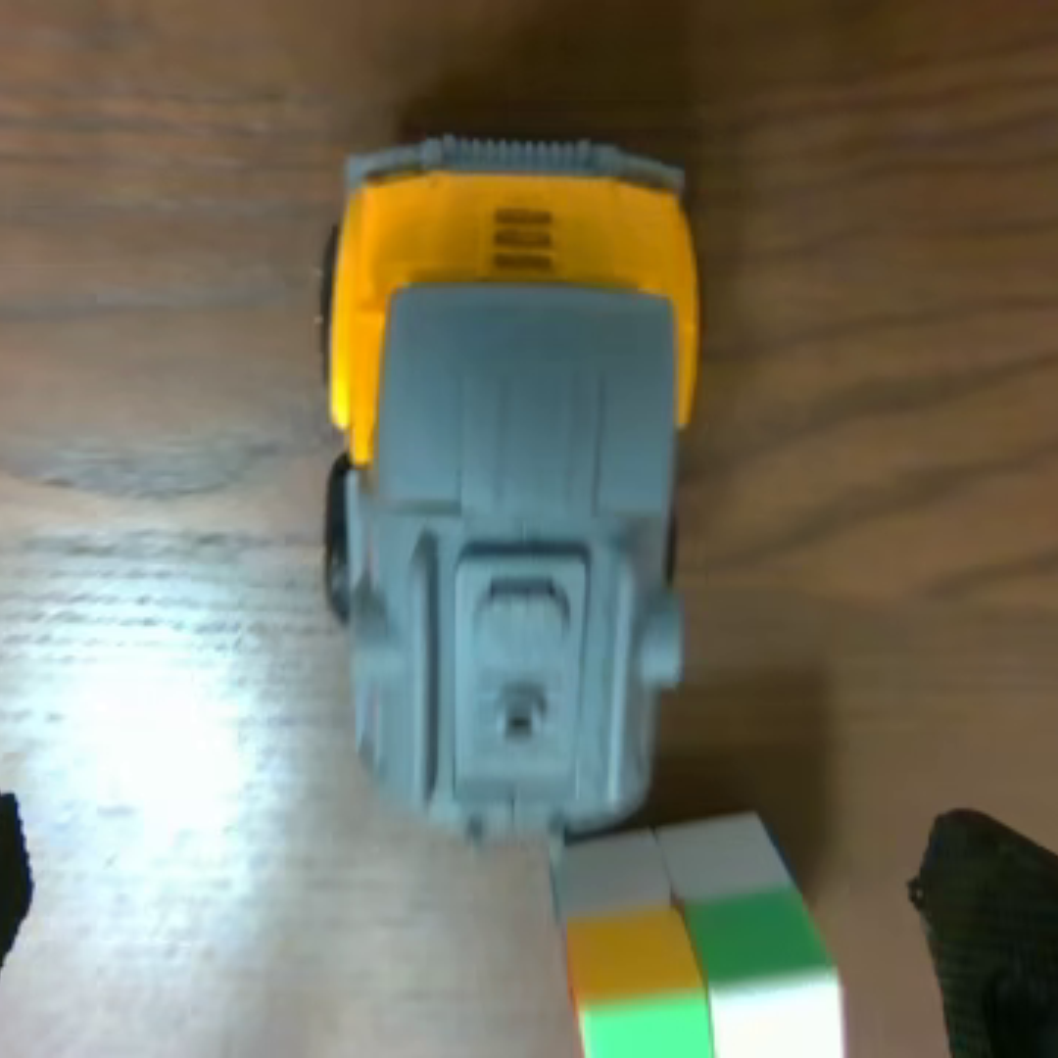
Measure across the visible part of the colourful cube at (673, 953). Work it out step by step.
Actual size ≈ 4.8 cm
Endpoints: (568, 971), (814, 931)
Size in pixels = √((814 − 568)² + (971 − 931)²) = 249 px
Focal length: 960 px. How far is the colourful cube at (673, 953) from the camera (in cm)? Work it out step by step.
Distance from the camera = focal length × actual size / size in pixels = 960 × 4.8 / 249 = 18.5 cm
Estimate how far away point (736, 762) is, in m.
0.217
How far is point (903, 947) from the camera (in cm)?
23.4
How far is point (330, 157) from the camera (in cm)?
17.7
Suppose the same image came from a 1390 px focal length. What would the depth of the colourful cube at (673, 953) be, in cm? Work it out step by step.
Distance from the camera = focal length × actual size / size in pixels = 1390 × 4.8 / 249 = 26.8 cm
